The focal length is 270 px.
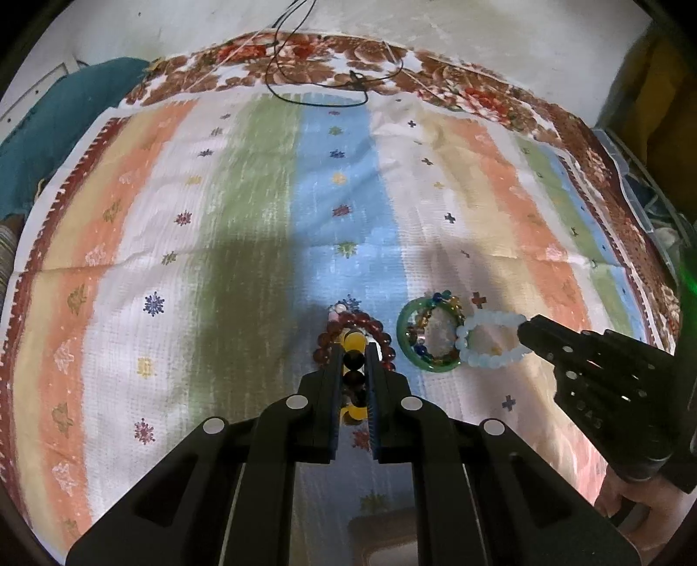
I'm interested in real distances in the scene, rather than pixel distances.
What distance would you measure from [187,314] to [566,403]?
27.9 centimetres

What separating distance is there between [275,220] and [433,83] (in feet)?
1.987

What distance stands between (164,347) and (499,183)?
1.701ft

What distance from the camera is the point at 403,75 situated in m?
0.512

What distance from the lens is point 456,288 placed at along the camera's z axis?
0.877 feet

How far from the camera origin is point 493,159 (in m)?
0.430

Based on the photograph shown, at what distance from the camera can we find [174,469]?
0.150 feet

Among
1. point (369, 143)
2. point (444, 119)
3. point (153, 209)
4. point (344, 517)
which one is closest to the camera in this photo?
point (344, 517)

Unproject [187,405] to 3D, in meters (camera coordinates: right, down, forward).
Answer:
(-0.133, 0.095, 0.171)

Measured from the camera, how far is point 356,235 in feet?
0.913

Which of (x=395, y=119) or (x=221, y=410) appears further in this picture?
(x=395, y=119)

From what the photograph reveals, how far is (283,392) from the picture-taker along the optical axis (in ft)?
0.646

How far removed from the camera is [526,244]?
326mm

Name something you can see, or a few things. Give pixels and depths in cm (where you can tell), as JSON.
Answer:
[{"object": "striped cloth", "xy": [262, 196], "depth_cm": 28.5}, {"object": "dark red bead bracelet", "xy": [357, 338]}, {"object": "green bangle", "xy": [429, 335]}, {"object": "floral bedspread", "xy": [305, 65], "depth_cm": 48.5}]

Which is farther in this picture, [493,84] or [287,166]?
[493,84]

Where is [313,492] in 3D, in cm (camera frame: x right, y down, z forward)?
(-3.0, 15.7, 16.0)

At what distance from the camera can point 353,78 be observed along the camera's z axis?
1.590 feet

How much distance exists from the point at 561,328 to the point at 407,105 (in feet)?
1.672
